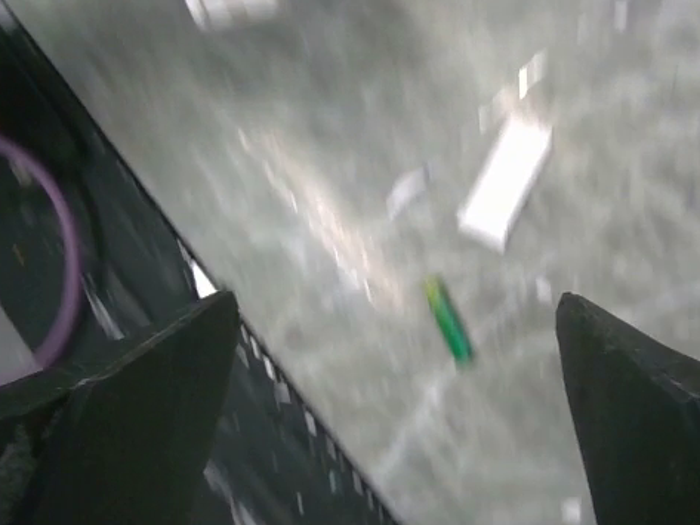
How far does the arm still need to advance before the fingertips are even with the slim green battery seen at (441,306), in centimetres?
About 8.1 cm.
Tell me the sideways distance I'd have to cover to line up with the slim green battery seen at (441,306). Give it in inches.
0.7 in to the right.
